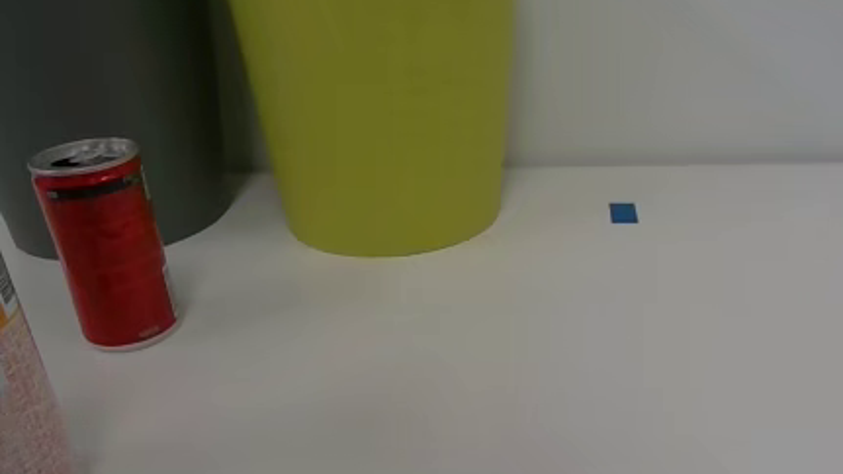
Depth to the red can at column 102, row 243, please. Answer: 390 mm
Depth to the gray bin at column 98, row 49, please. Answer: 456 mm
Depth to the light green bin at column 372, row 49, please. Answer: 438 mm
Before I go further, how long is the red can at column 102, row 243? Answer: 111 mm
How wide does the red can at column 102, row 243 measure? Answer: 51 mm
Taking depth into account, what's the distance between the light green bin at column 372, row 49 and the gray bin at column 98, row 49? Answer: 168 mm
